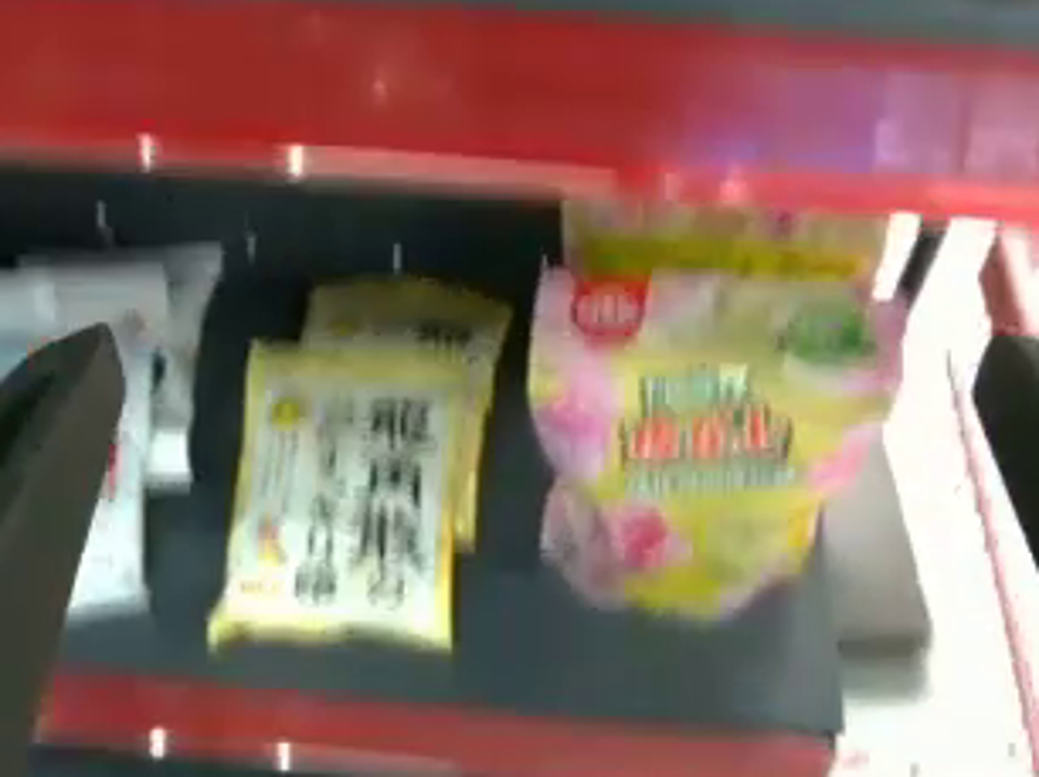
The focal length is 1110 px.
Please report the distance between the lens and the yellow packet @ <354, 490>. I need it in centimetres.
63.8

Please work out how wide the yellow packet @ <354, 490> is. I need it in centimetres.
12.1

